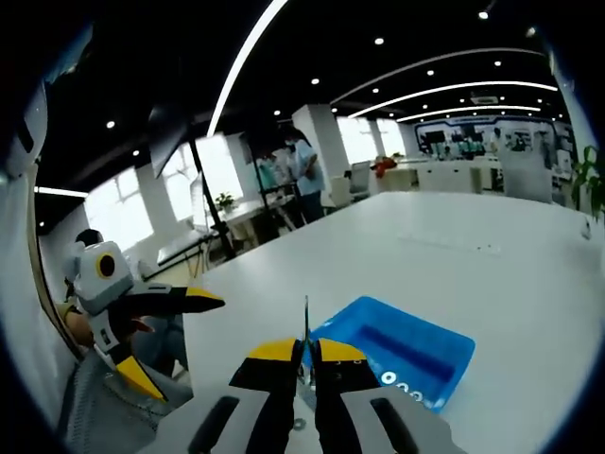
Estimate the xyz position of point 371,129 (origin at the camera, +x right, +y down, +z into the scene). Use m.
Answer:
(2.016, -3.438, 5.171)

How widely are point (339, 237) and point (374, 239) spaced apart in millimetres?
122

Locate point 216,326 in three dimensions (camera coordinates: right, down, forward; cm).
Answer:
(-17.8, 17.2, 34.9)

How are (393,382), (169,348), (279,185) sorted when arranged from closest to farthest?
(393,382) < (169,348) < (279,185)

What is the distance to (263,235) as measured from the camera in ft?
9.10

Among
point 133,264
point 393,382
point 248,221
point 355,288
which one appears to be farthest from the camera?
point 133,264

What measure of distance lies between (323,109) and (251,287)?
169.86 inches

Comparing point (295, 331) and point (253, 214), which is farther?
point (253, 214)

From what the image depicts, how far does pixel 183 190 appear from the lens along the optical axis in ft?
11.71

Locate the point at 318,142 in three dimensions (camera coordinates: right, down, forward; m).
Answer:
(0.262, -1.998, 3.668)

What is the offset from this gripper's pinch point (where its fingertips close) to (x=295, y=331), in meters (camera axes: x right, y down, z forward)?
(-0.020, 0.083, 0.172)

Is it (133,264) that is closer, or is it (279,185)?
(279,185)

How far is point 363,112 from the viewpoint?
454.0 centimetres

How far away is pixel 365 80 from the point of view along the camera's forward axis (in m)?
2.83

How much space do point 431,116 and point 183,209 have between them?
285.63 inches

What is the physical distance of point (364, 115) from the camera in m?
4.96

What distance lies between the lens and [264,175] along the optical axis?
5.850ft

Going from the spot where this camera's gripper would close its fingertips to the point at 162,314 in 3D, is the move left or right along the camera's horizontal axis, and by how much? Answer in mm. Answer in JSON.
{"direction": "left", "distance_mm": 175}

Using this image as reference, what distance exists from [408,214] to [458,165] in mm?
1996

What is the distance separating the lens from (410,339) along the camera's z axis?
0.19m

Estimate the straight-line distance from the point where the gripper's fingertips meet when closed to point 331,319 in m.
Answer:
0.12

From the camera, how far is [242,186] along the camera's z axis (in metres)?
4.22

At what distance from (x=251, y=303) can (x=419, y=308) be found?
32.8 centimetres

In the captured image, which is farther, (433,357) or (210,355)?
(210,355)

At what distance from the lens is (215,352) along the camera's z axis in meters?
0.28

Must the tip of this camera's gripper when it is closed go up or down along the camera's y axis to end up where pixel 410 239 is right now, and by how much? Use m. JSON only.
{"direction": "up", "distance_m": 0.066}

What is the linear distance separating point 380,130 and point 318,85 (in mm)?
3067
